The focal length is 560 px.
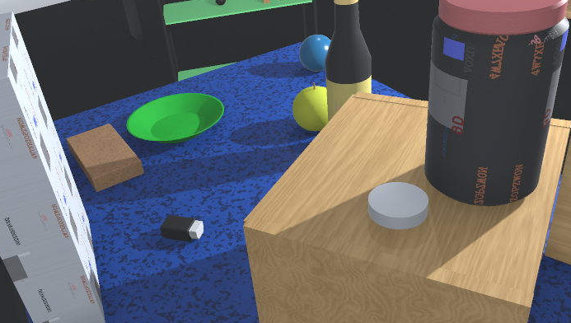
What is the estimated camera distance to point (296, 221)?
1.427 ft

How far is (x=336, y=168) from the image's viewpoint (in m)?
0.490

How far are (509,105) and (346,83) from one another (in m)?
0.365

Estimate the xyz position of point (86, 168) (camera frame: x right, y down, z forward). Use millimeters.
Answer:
(-283, 10, 788)

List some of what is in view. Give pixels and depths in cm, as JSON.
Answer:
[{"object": "ball", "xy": [314, 52], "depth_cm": 100.1}, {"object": "plug", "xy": [181, 228], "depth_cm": 66.5}, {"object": "jar", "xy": [493, 86], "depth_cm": 37.1}, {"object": "box", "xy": [16, 170], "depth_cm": 45.9}]

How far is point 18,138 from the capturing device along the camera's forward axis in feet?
1.466

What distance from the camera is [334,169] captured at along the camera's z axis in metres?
0.490

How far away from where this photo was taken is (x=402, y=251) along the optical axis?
39.7cm

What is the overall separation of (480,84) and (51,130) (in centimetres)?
44.6

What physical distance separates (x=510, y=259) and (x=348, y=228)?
11.2 centimetres

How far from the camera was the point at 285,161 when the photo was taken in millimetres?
800

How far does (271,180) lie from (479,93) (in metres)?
0.421

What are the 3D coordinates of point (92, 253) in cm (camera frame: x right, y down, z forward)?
(-22.8, 10.9, 65.2)

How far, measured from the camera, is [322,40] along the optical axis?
3.299 feet

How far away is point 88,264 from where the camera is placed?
57.7 cm
